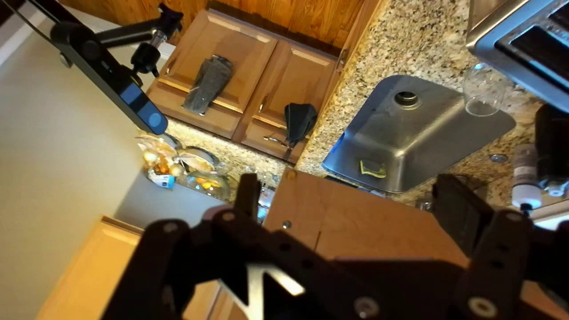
What's the 3D distance pixel column 89, row 174 to pixel column 158, row 142?
[1] 291 centimetres
[2] 69 centimetres
[3] 34 centimetres
[4] 142 centimetres
Answer: 2
What's the straight distance from pixel column 235, row 84 over to pixel column 157, row 83?
[1] 47 centimetres
[2] 27 centimetres
[3] 80 centimetres
Answer: 1
Okay, pixel column 172, row 81 versus pixel column 89, row 174: which one's closer to the camera?
[1] pixel column 172, row 81
[2] pixel column 89, row 174
Answer: 1
What distance separates pixel column 157, row 83 from the camera?
[1] 136 centimetres
[2] 196 centimetres
Answer: 2
Estimate the camera's range to pixel column 15, row 264.
[1] 341 centimetres
[2] 213 centimetres
[3] 878 centimetres
[4] 547 centimetres
Answer: 2
